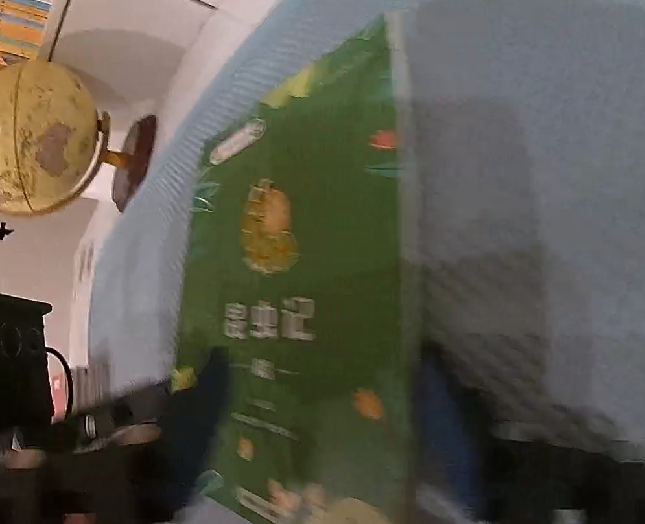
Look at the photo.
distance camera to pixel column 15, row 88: 305 mm
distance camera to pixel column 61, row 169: 372 mm
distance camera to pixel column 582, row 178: 88 mm
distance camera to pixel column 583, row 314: 84 mm
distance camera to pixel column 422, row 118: 133 mm
